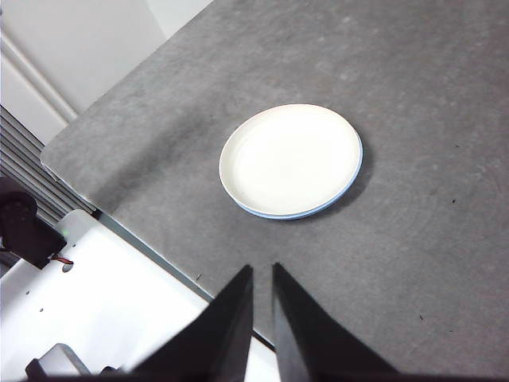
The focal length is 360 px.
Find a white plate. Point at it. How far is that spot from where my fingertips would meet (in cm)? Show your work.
Where the fingertips would meet: pixel (263, 276), depth ≈ 12.3 cm
White plate: pixel (289, 159), depth ≈ 52.9 cm
Forward = object depth - fingertip depth = 52.9 - 12.3 = 40.6 cm
Right of the fingertips ≈ 4.2 cm
Down from the fingertips ≈ -7.5 cm
Total distance = √(forward² + right² + down²) = √(40.6² + 4.2² + (-7.5)²) = 41.5 cm
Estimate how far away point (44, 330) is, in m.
0.49
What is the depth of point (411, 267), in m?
0.39
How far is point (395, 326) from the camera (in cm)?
36.6
